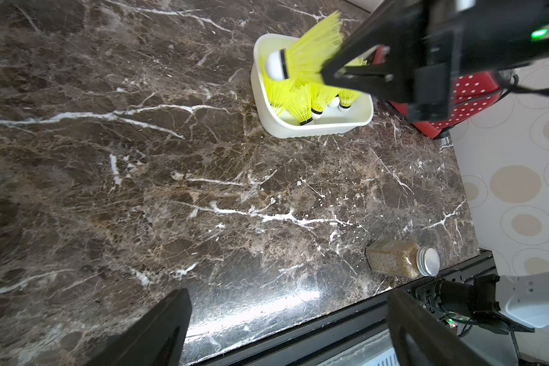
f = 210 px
Measure the sideways offset of the storage box at (x=313, y=130) from the jaws. [metres]
=> Right by 0.046m.
Figure out whether the marble at (x=219, y=189) lies left or right of the hand.
=> Left.
From the tips of the fingers, how far forward along the approach axis is the marble at (x=219, y=189)? [metres]
=> 0.217m.
